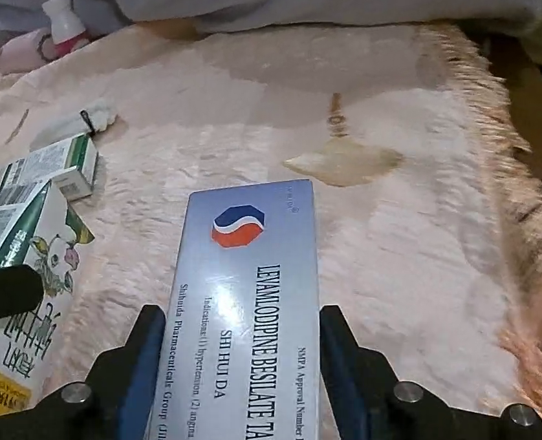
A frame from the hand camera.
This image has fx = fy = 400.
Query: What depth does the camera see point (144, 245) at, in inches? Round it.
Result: 9
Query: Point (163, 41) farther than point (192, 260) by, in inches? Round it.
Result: 12
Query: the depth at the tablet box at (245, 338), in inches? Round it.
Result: 4
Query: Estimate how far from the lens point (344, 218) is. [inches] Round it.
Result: 8
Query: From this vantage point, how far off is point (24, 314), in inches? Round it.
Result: 5
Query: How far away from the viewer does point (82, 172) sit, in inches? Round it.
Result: 11
